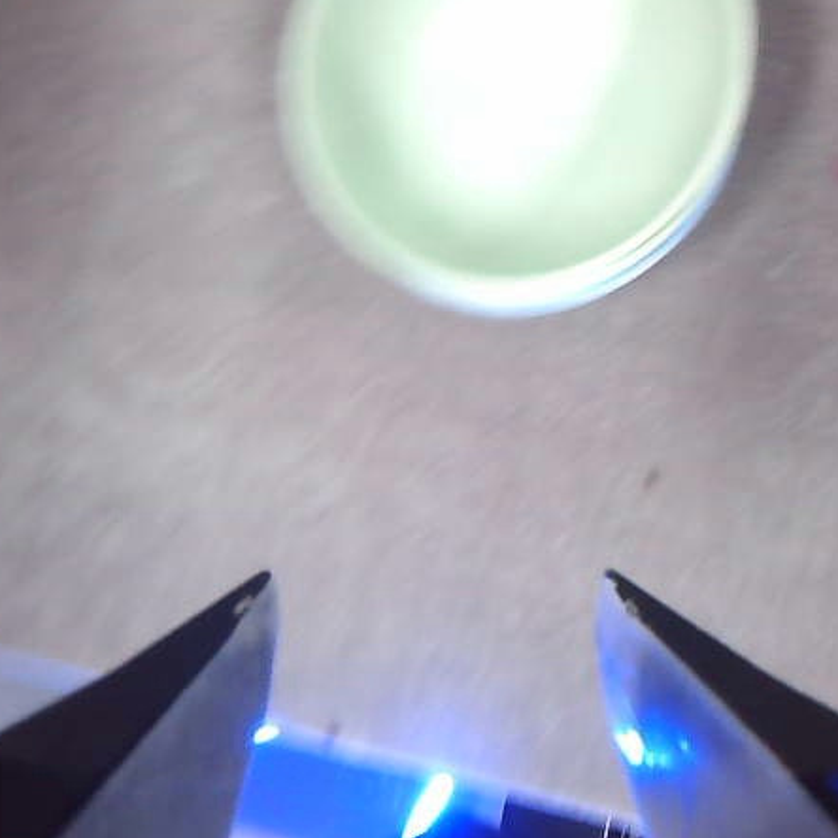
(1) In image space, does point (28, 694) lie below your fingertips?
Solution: yes
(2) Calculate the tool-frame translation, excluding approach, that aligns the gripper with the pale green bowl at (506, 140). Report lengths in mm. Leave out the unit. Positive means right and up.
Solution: (27, 57)
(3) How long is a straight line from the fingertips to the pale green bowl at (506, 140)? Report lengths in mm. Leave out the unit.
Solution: 244
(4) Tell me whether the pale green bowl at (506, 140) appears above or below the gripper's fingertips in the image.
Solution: above
